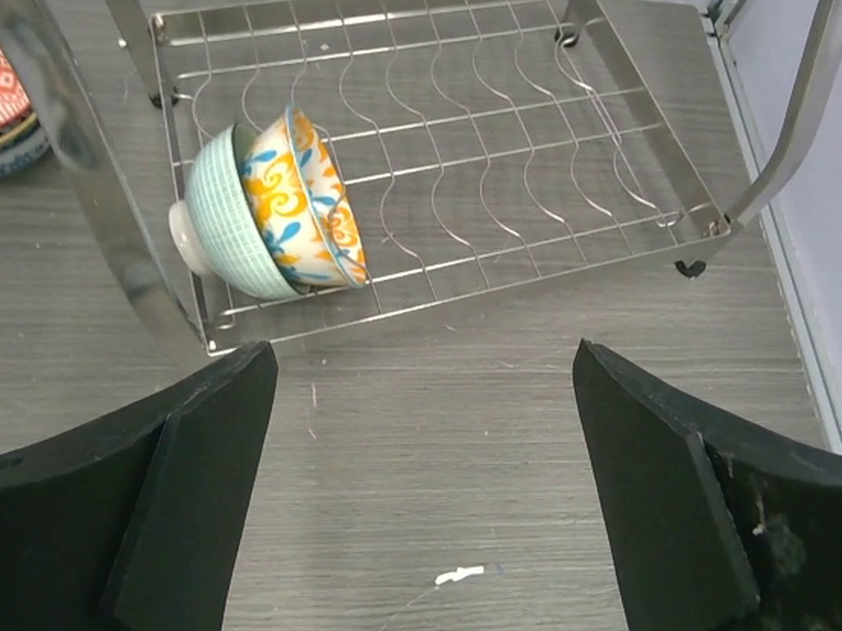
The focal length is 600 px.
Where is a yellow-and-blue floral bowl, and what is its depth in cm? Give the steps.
Location: (281, 168)
Opposite edges: (272, 125), (326, 286)
Size in pixels = sqrt((326 - 272)^2 + (286 - 125)^2) = 170 px
True size ≈ 9.8 cm
Depth = focal length * true size / size in pixels = 600 * 9.8 / 170 = 34.6 cm
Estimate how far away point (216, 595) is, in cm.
11.2
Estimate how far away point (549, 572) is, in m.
0.380
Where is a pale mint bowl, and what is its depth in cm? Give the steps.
Location: (218, 239)
Opposite edges: (202, 151), (250, 295)
Size in pixels = sqrt((250 - 202)^2 + (295 - 151)^2) = 152 px
True size ≈ 8.7 cm
Depth = focal length * true size / size in pixels = 600 * 8.7 / 152 = 34.3 cm
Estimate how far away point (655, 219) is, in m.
0.510
